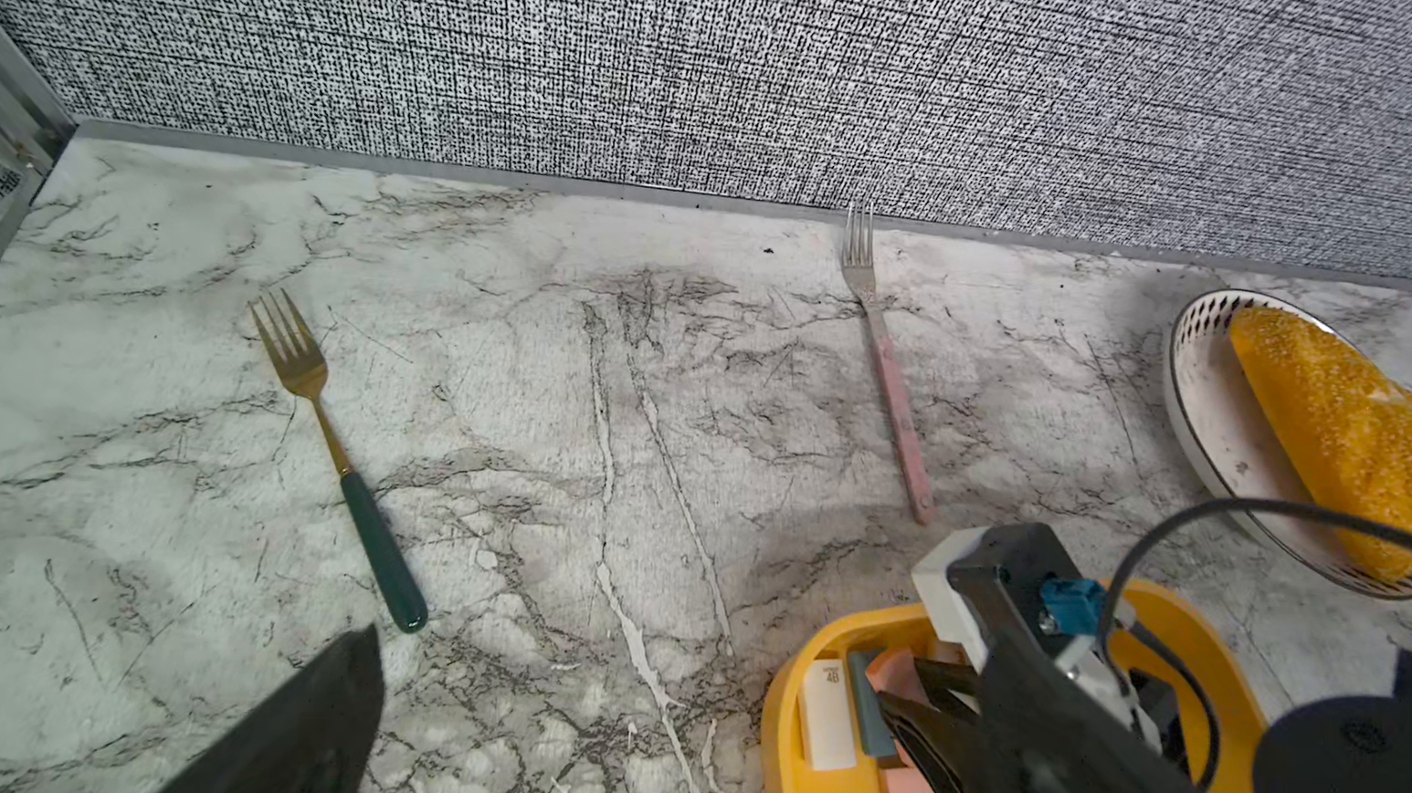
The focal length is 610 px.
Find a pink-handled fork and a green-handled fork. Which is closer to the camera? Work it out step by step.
Pink-handled fork: pixel (858, 240), depth ≈ 45.4 cm
Green-handled fork: pixel (291, 346), depth ≈ 34.3 cm
Comparison: 34.3 < 45.4
Answer: green-handled fork
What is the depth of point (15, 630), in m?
0.27
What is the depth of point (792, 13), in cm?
37.1
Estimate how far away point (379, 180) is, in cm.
40.8
